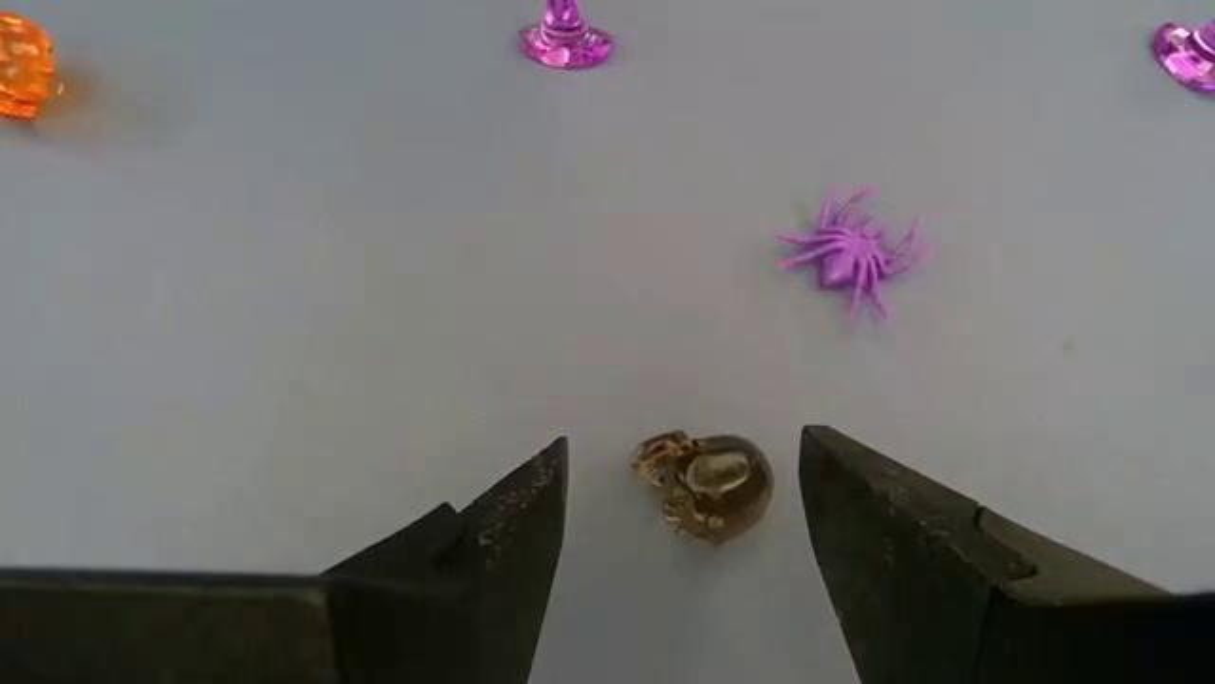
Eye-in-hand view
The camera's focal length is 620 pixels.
Answer: to be horizontally centred in the photo, the small purple plastic spider moves left.
The translation of the small brownish translucent skull at column 710, row 472 that puts it where the small purple plastic spider at column 849, row 255 is, in camera coordinates, is 0.034 m to the right, 0.042 m up and 0.022 m forward.
